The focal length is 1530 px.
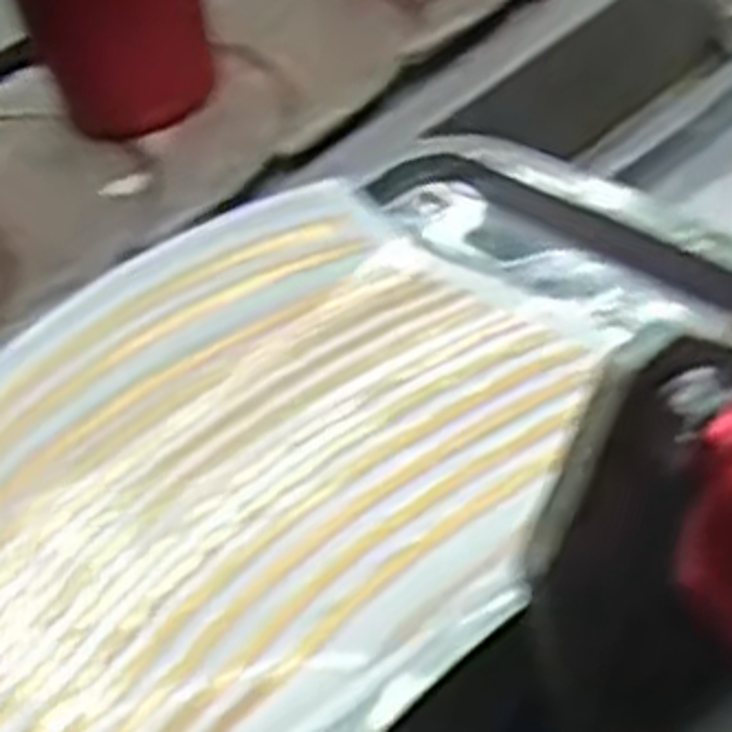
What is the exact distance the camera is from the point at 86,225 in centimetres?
65.4

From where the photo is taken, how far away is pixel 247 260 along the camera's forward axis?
0.554 m

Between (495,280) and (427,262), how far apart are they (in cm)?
2.5

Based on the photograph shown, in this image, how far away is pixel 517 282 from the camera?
20.92 inches

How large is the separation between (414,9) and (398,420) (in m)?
0.286

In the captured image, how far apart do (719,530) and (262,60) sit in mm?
443

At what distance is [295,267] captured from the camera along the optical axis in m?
0.547

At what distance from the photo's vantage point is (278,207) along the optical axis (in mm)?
570

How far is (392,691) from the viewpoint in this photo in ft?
1.304

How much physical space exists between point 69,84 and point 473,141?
23.1 cm

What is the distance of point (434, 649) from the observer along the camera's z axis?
402 millimetres

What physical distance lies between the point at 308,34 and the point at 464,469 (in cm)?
32.9

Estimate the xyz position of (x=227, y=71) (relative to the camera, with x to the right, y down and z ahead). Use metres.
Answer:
(-0.066, -0.140, 0.734)

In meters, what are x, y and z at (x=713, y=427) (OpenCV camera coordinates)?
(0.084, 0.015, 0.369)

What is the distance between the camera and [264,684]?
402mm

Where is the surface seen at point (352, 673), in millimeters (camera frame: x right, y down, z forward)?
(-3, 82, 402)

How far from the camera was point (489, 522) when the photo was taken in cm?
44.7
